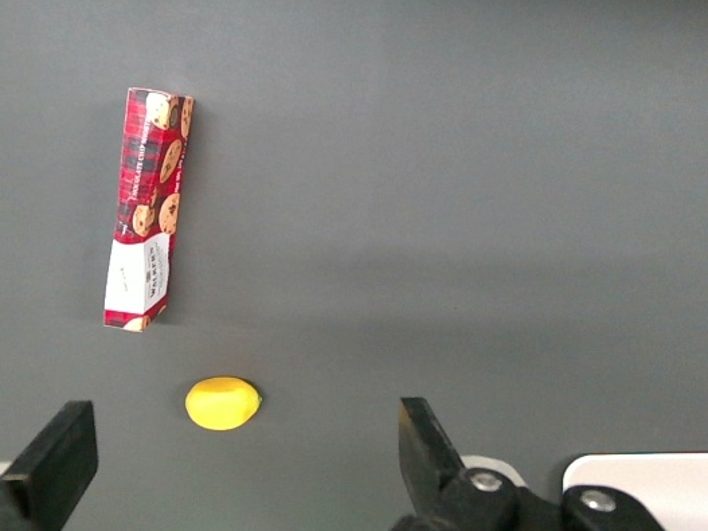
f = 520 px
farther one between the lemon and the box:
the lemon
the lemon real width:
5.6 centimeters
the lemon overall length:
8.1 centimeters
spatial distance the lemon at (219, 402) to the box at (157, 123):
30.1 centimeters
